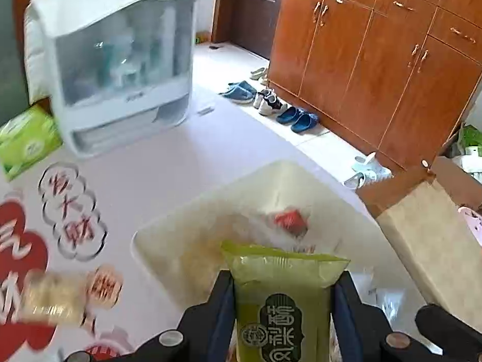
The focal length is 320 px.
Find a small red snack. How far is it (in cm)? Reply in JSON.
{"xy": [291, 220], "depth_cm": 40.2}
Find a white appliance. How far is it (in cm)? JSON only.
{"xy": [109, 38], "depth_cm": 35.9}
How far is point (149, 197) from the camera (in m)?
0.426
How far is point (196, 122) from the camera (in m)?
0.573
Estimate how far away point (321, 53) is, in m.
1.749
